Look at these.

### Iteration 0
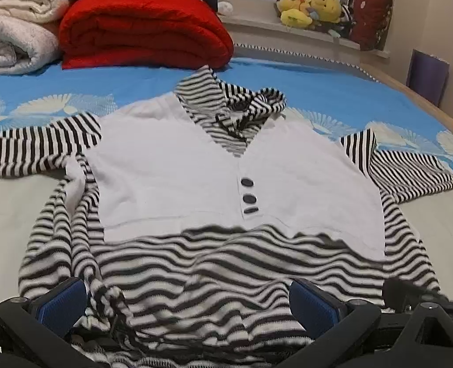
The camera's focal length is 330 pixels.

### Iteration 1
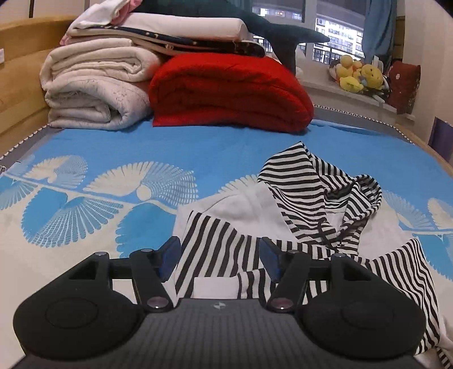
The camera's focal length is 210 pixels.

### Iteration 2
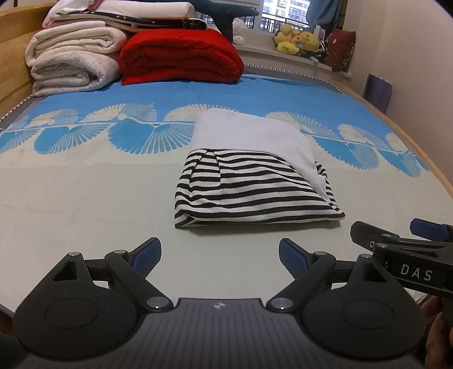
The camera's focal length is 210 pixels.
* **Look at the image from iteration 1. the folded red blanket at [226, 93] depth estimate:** 62.8 cm.
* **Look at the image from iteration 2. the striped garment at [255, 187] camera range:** 32.3 cm.
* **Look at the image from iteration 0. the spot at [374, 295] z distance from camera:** 34.7 cm.
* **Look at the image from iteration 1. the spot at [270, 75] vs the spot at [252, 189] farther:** The spot at [270, 75].
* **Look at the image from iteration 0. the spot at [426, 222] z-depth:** 50.0 cm.
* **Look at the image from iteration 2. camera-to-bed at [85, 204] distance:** 35.2 cm.
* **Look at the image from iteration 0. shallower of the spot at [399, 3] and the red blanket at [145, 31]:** The red blanket at [145, 31].
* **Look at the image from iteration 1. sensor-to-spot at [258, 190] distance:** 36.8 cm.
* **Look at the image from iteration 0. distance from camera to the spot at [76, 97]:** 72.7 cm.
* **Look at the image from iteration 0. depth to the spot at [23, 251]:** 31.5 cm.
